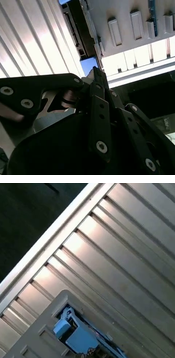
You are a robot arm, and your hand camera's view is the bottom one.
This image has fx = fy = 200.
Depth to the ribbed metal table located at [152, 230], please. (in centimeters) Maybe 36.9 cm.
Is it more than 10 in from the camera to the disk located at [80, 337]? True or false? False.
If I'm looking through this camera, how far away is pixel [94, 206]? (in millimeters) Roughly 362 mm.
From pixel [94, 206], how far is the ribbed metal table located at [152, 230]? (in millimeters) Approximately 113 mm.
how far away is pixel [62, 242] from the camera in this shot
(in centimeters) Estimated at 35.3 cm.
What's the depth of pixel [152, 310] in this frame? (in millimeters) Pixel [152, 310] sits about 363 mm away.
